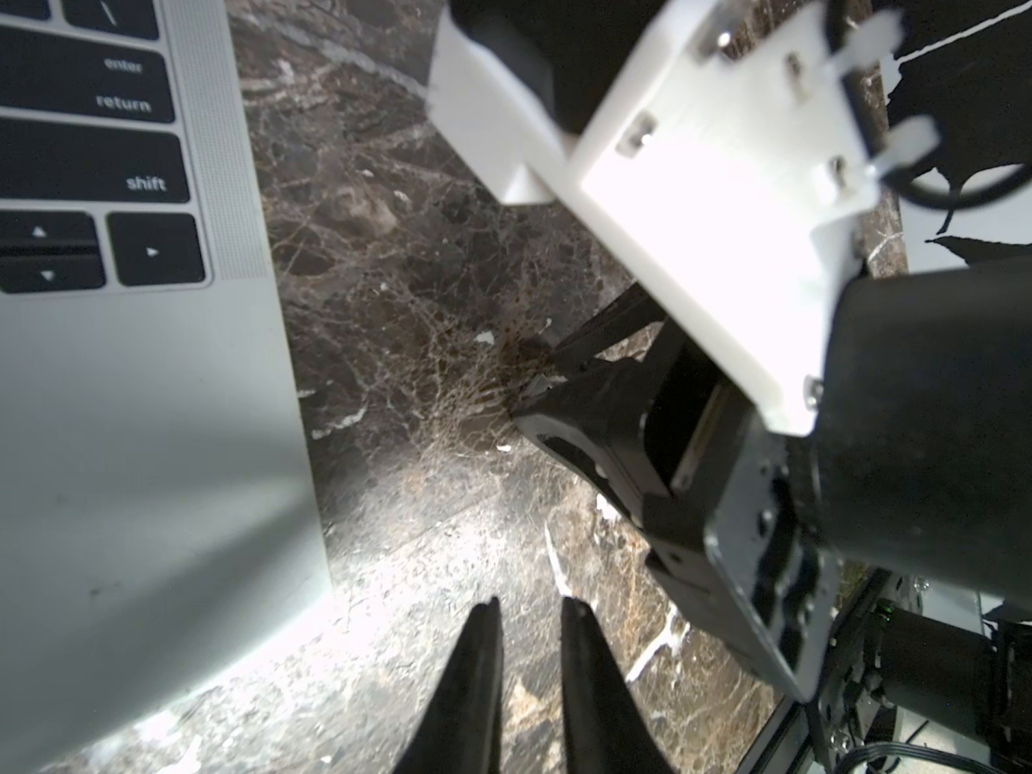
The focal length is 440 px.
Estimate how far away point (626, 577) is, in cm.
20.6
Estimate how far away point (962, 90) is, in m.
0.432
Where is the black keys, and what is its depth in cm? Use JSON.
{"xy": [60, 156], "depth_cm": 9.8}
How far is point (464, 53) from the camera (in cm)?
6.7
